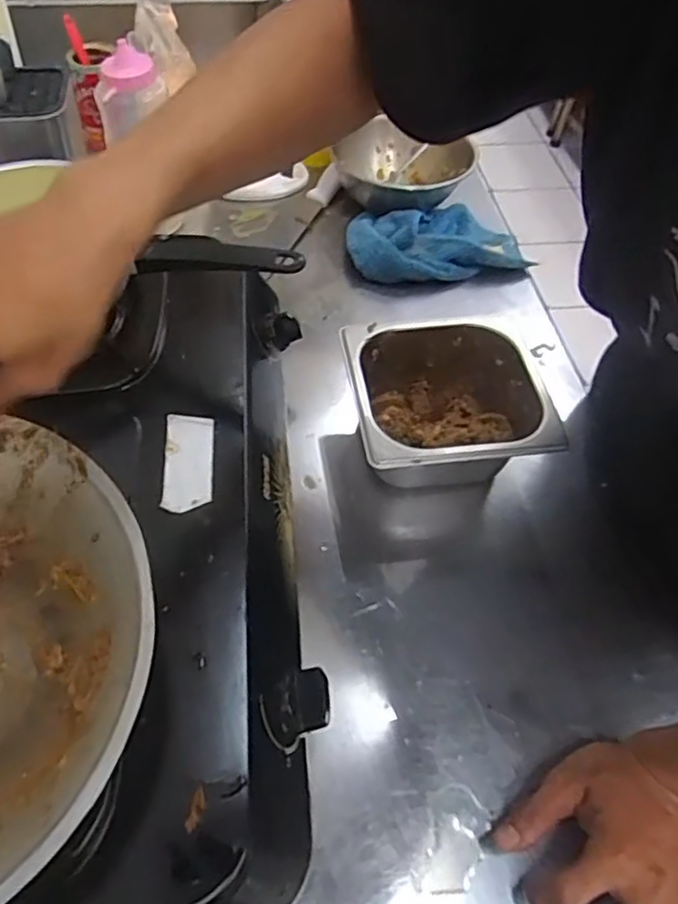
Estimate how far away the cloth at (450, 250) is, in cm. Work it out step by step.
Edge pixels: (347, 256), (514, 239)
Real size ≈ 21.4 cm
Size in pixels = sqrt((514 - 347)^2 + (256 - 239)^2) = 168 px
Focal length ≈ 650 px
Distance = focal length * real size / size in pixels = 650 * 21.4 / 168 = 82.8 cm
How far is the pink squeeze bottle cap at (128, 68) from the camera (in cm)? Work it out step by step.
Edge pixels: (112, 52), (155, 82)
Real size ≈ 5.7 cm
Size in pixels = sqrt((155 - 112)^2 + (82 - 52)^2) = 52 px
Distance = focal length * real size / size in pixels = 650 * 5.7 / 52 = 71.2 cm
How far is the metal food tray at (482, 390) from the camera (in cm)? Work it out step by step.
Edge pixels: (355, 408), (556, 408)
Real size ≈ 19.3 cm
Size in pixels = 556 - 355 = 201 px
Distance = focal length * real size / size in pixels = 650 * 19.3 / 201 = 62.4 cm
